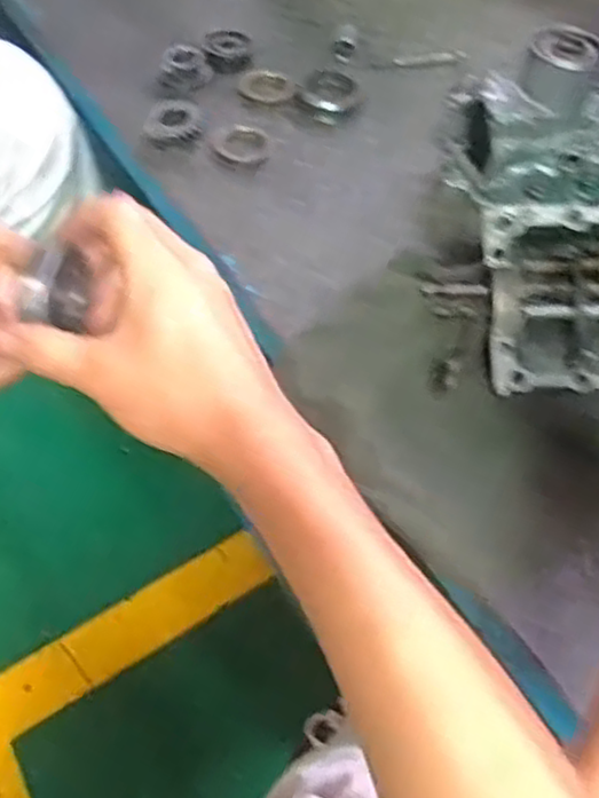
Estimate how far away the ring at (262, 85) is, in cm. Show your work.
Edge pixels: (238, 81), (294, 93)
Real span ≈ 6.0 cm
Apparent span = sqrt((294 - 238)^2 + (93 - 81)^2) = 57 px
Focal length ≈ 770 px
Depth = focal length * real span / apparent span = 770 * 6.0 / 57 = 81.1 cm
